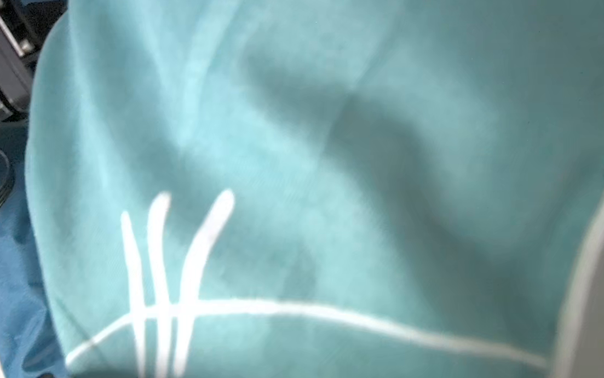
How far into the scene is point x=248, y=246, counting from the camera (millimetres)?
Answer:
65 mm
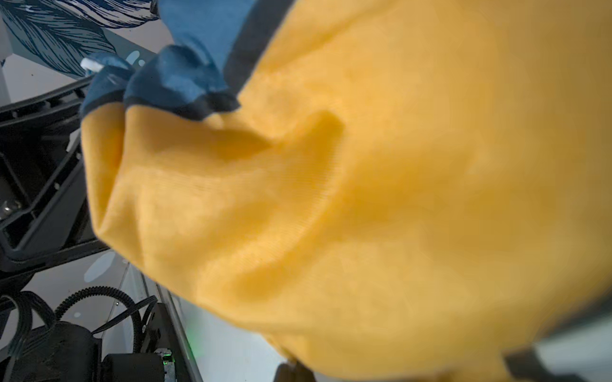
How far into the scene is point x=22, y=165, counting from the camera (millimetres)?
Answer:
133 mm
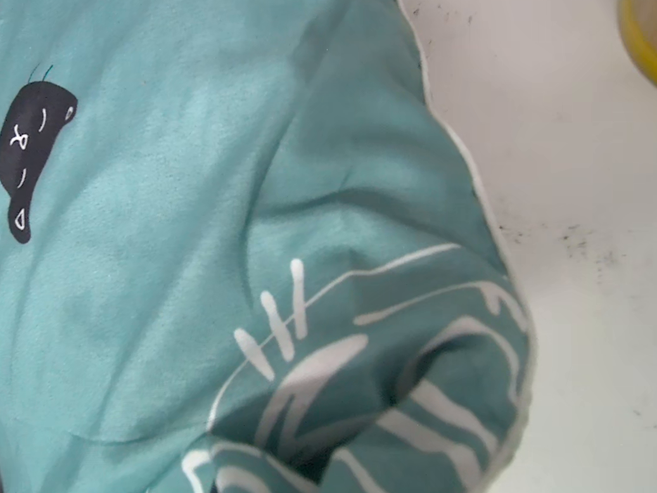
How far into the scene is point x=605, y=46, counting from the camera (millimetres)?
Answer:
304 mm
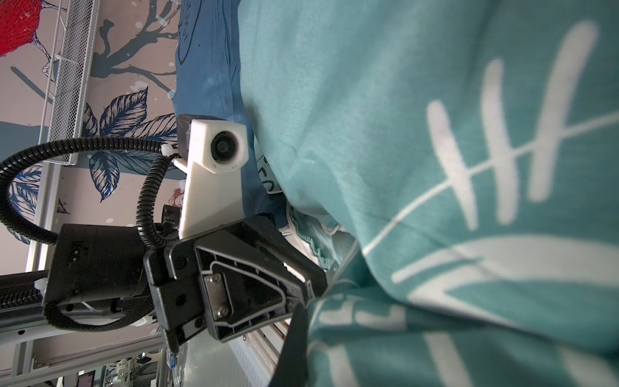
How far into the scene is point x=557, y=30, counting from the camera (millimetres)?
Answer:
42 mm
